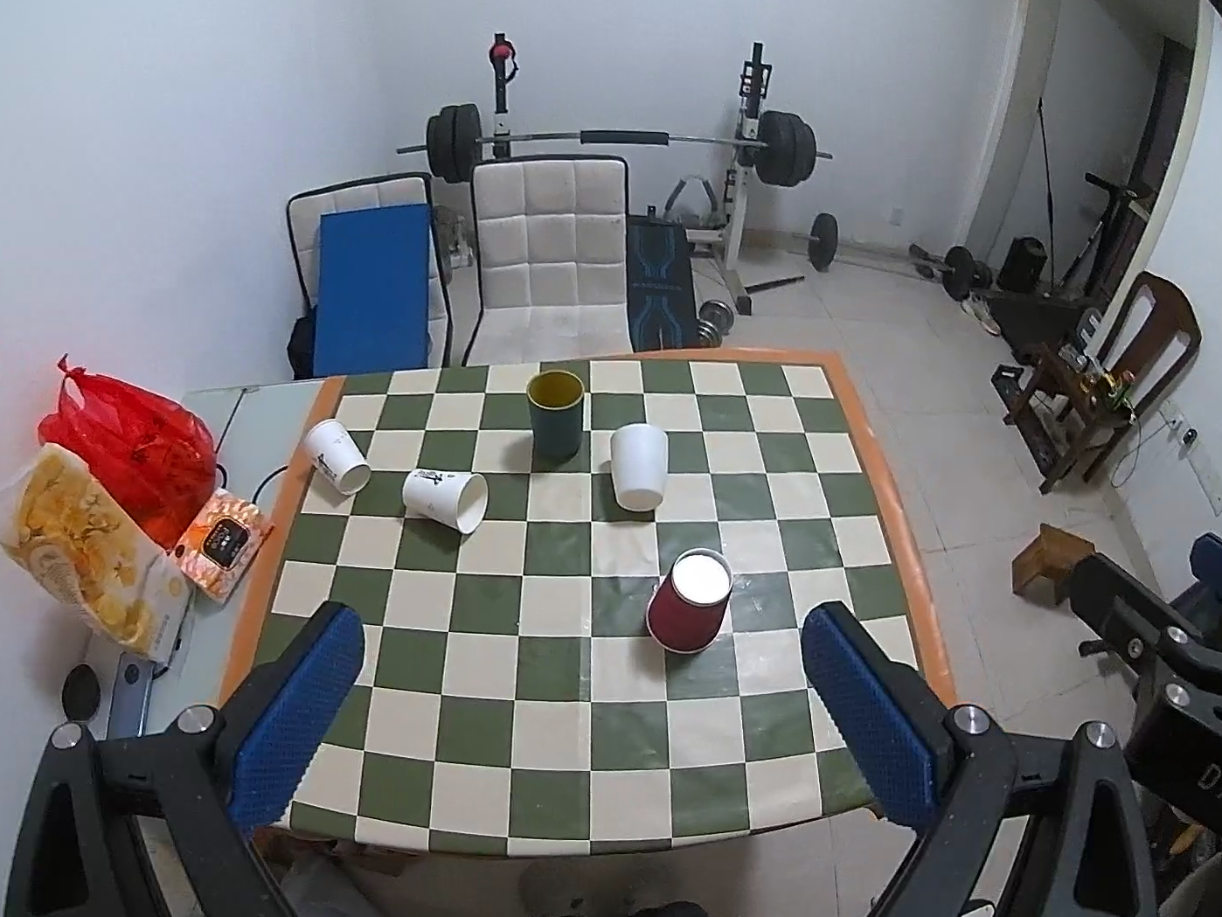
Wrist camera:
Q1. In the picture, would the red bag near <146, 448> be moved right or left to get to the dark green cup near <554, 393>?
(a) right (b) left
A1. a

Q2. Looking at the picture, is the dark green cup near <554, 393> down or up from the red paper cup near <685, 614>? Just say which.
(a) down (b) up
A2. b

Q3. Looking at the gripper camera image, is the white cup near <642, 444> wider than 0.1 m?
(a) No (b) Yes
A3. a

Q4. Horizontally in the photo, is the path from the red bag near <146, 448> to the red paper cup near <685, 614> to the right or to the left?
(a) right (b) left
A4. a

